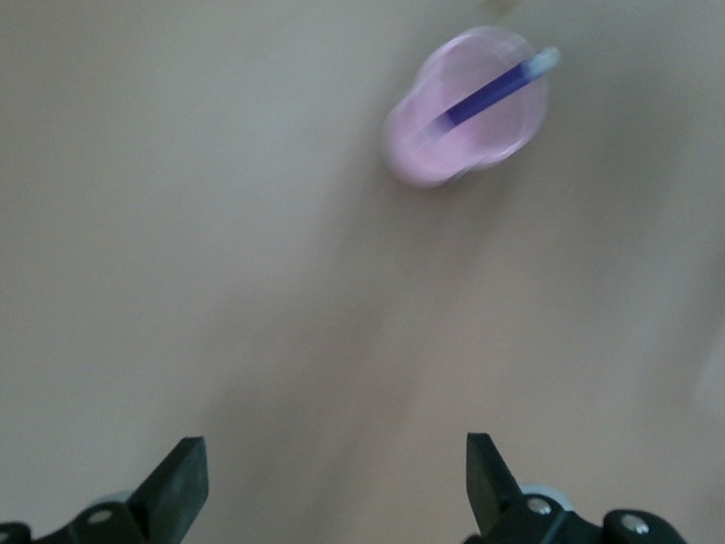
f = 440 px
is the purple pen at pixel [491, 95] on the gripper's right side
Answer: yes
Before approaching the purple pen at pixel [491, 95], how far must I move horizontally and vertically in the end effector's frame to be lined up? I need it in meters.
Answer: right 0.090 meters, up 0.167 meters
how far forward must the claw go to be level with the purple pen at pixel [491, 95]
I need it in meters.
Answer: approx. 0.129 meters
